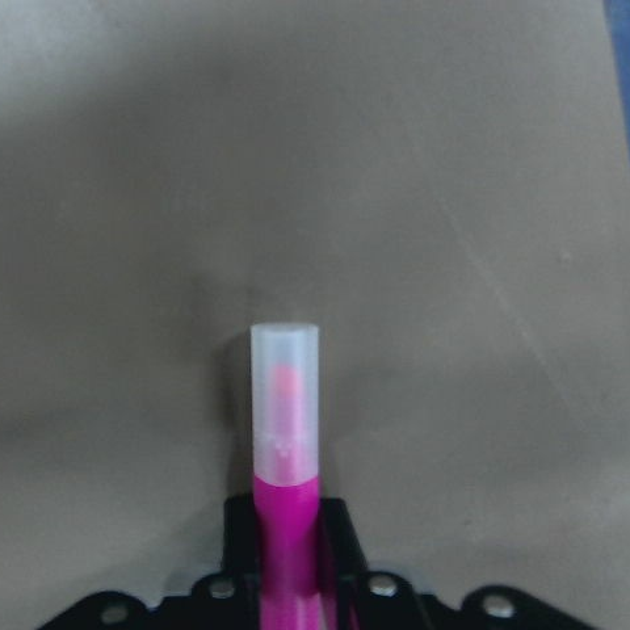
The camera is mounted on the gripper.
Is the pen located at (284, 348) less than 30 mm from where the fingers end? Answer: nope
